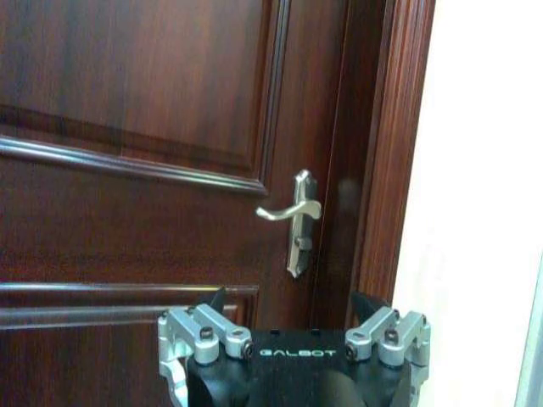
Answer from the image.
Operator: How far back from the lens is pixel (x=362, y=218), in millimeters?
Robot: 443 millimetres.
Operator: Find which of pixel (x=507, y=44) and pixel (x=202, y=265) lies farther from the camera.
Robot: Pixel (x=507, y=44).
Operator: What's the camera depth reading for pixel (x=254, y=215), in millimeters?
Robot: 477 millimetres.
